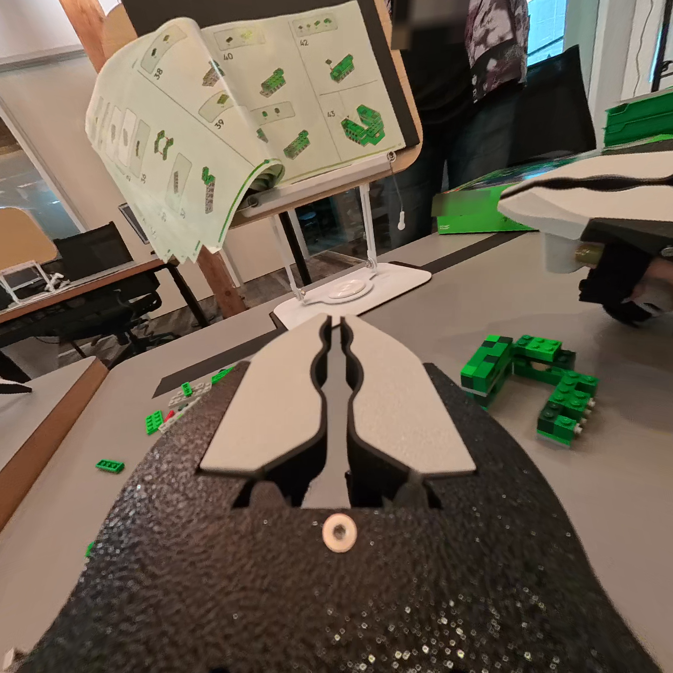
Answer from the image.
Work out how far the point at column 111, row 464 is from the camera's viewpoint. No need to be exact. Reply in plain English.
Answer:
In camera coordinates, the point at column 111, row 464 has a depth of 25 cm.
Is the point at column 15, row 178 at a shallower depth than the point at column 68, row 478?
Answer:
no
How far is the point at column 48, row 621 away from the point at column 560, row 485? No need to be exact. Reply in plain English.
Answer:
The Euclidean distance from the point at column 48, row 621 to the point at column 560, row 485 measures 29 cm.
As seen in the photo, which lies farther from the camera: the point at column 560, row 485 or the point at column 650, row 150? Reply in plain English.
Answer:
Ranking the point at column 560, row 485 and the point at column 650, row 150 by depth, the farther comes out as the point at column 650, row 150.
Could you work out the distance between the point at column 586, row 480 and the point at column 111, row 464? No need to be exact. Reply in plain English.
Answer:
Between the point at column 586, row 480 and the point at column 111, row 464, the distance is 35 cm.
